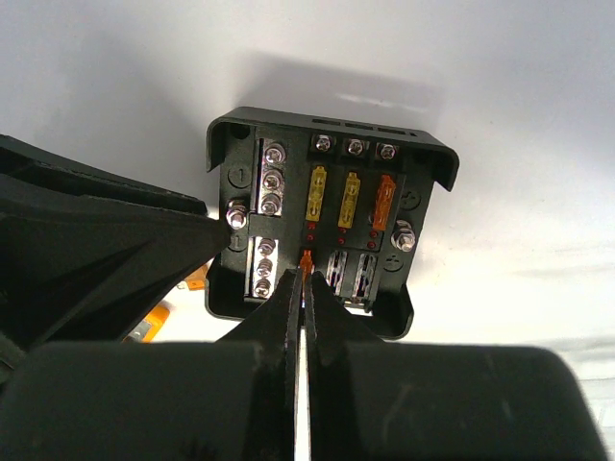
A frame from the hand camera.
greater camera distance (point (293, 227), point (296, 337)) - Point (293, 227).
greater camera distance (point (303, 93), point (106, 357)) - Point (303, 93).
depth to point (303, 152) - 14cm.
point (239, 36) z-depth - 14cm.
depth reading for point (374, 118) - 16cm.
measured distance point (293, 227) to point (374, 118) - 6cm.
